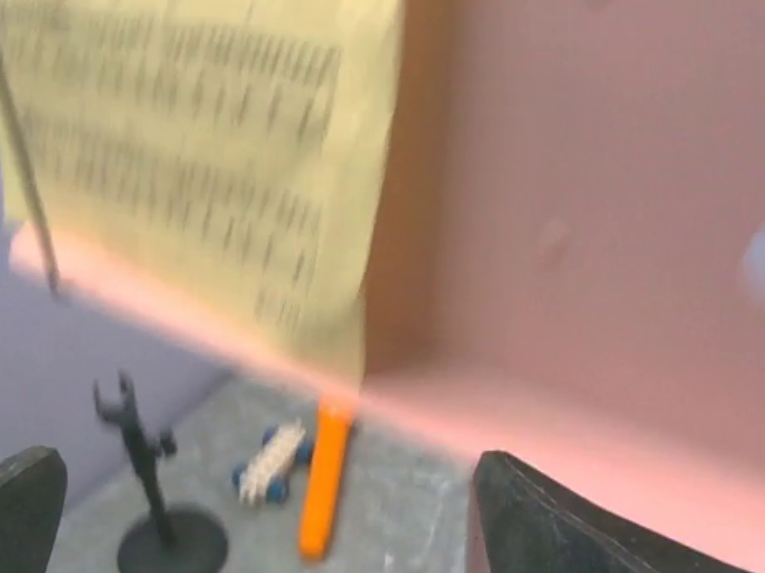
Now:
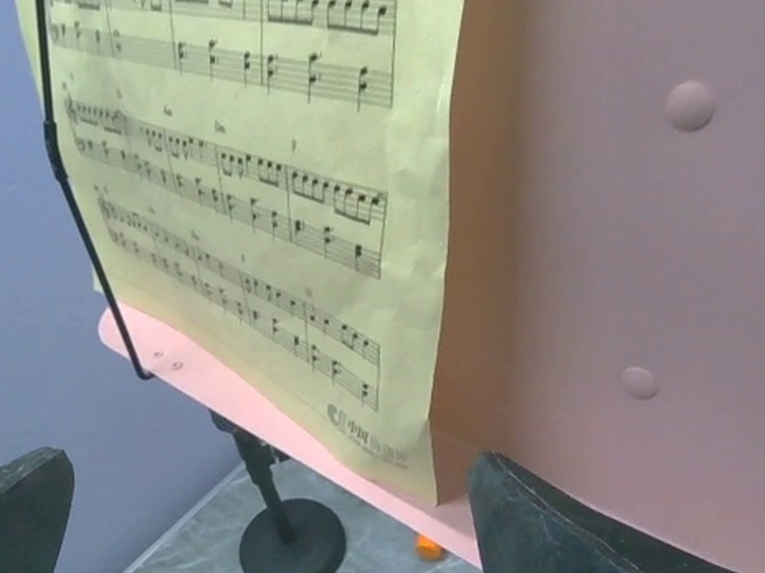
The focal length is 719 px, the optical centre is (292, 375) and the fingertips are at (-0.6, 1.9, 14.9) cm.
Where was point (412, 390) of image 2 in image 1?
[347, 259]
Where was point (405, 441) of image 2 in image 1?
[337, 314]
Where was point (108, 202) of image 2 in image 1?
[36, 114]
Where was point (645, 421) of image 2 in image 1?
[555, 278]
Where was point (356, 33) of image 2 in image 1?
out of view
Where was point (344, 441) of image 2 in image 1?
[273, 327]
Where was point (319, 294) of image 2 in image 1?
[261, 168]
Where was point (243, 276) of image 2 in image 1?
[179, 167]
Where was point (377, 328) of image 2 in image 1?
[319, 192]
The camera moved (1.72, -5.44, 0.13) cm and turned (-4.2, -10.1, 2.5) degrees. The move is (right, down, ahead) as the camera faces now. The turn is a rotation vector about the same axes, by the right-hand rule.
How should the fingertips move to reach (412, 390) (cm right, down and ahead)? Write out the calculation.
Match in image 1: (347, 259)
Lens distortion: small
Corrected for the turn = (347, 259) rotated by (4.2, 10.1, -2.5) degrees = (473, 195)
Shift in y = 195 - 390 = -195 px
Pixels from centre = 195 - 375 = -180 px
Depth = (focal length * move down - pixels from centre * move ahead) / shift = (719 * (-5.44) - (-180) * 0.13) / (-195) = (-3911.36 - (-23.4)) / (-195) = -3887.96 / (-195) = 19.9 cm
Right of the camera = (x - centre x) * depth / focal length = (412 - 292) * 19.9 / 719 = 3.3 cm
Down from the camera = (y - centre y) * depth / focal length = (390 - 375) * 19.9 / 719 = 0.4 cm
Offset = (right, down, depth) - fingertips = (3.3, 0.4, 19.9) - (-0.6, 1.9, 14.9) = (3.9, -1.5, 5.0) cm
Would closing now pinch that exact spot? no
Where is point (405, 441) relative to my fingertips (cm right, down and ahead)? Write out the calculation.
Match in image 1: (337, 314)
Lens distortion: small
Corrected for the turn = (337, 314) rotated by (4.2, 10.1, -2.5) degrees = (464, 253)
Shift in y = 253 - 441 = -188 px
Pixels from centre = 253 - 375 = -122 px
Depth = (focal length * move down - pixels from centre * move ahead) / shift = (719 * (-5.44) - (-122) * 0.13) / (-188) = (-3911.36 - (-15.86)) / (-188) = -3895.5 / (-188) = 20.7 cm
Right of the camera = (x - centre x) * depth / focal length = (405 - 292) * 20.7 / 719 = 3.3 cm
Down from the camera = (y - centre y) * depth / focal length = (441 - 375) * 20.7 / 719 = 1.9 cm
Offset = (right, down, depth) - fingertips = (3.3, 1.9, 20.7) - (-0.6, 1.9, 14.9) = (3.9, 0.0, 5.8) cm
Would closing now pinch that exact spot? no
